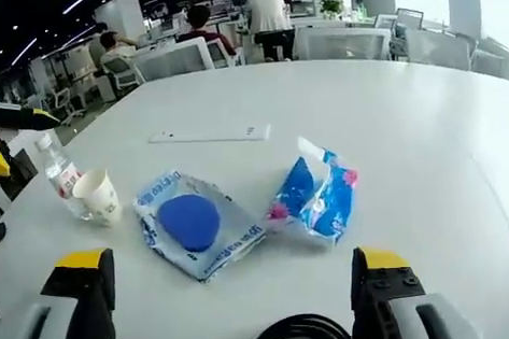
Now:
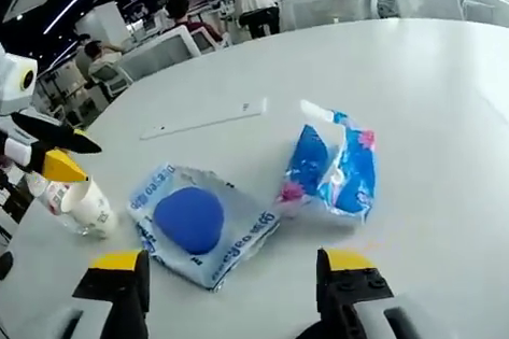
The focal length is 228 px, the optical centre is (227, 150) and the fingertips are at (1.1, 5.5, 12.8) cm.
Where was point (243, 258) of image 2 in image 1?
[232, 259]
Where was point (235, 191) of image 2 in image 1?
[232, 203]
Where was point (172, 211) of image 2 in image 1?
[175, 212]
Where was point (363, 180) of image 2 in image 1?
[339, 211]
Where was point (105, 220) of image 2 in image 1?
[112, 210]
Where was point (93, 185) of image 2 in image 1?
[106, 178]
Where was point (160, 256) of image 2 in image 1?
[160, 249]
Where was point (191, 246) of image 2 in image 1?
[188, 244]
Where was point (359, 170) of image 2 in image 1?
[338, 202]
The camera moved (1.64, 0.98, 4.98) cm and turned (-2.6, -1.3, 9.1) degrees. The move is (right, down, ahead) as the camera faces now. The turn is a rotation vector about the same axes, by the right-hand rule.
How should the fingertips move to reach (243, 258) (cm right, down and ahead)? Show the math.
In image 1: (232, 259)
Lens distortion: too large to triangulate
Depth by eye ~ 20.4 cm
Right of the camera ~ 1.6 cm
Down from the camera ~ 10.6 cm
From the fingertips = (right, down, depth) - fingertips = (1.6, 10.6, 20.4) - (1.1, 5.5, 12.8) = (0.5, 5.1, 7.6) cm
Is that point where the fingertips would close? no
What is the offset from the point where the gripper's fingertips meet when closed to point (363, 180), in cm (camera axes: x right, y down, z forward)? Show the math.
In image 1: (339, 211)
Lens distortion: too large to triangulate
Depth by eye ~ 20.3 cm
Right of the camera ~ 13.9 cm
Down from the camera ~ 3.1 cm
From the fingertips = (right, down, depth) - fingertips = (13.9, 3.1, 20.3) - (1.1, 5.5, 12.8) = (12.8, -2.4, 7.5) cm
Is that point where the fingertips would close? no
